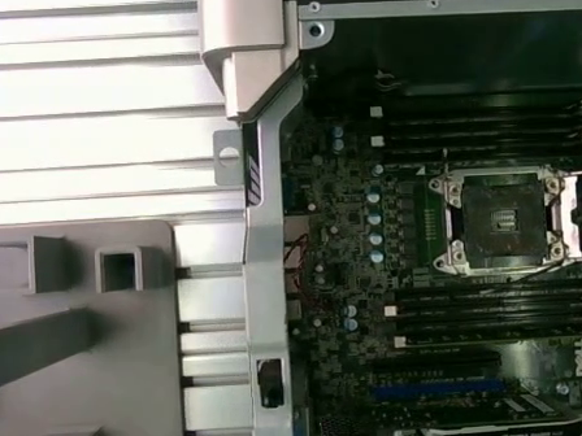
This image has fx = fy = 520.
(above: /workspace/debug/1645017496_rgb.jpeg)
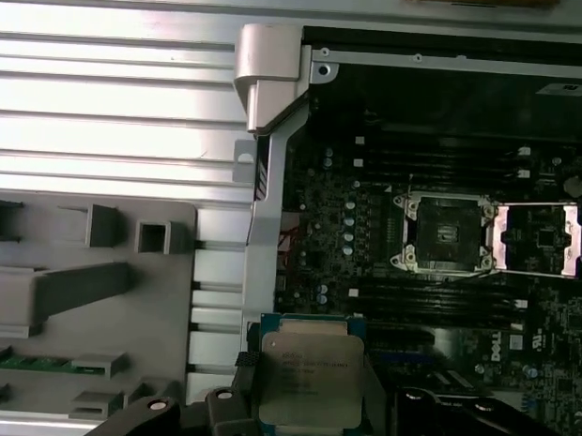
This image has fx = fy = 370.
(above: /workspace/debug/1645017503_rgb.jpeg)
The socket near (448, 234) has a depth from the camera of 34.0 cm.
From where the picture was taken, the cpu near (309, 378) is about 15.1 cm away.
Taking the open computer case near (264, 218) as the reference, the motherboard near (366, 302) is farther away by 12.7 cm.
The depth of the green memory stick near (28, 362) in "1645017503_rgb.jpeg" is 33.7 cm.
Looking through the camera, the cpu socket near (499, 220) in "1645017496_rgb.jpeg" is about 35.3 cm away.
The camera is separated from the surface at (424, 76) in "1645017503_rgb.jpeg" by 21.2 cm.
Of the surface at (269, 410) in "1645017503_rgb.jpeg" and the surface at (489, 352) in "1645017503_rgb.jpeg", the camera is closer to the surface at (269, 410) in "1645017503_rgb.jpeg".
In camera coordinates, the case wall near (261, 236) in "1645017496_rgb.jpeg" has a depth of 22.0 cm.
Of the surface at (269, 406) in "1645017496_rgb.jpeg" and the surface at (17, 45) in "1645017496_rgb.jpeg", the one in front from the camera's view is the surface at (269, 406) in "1645017496_rgb.jpeg".
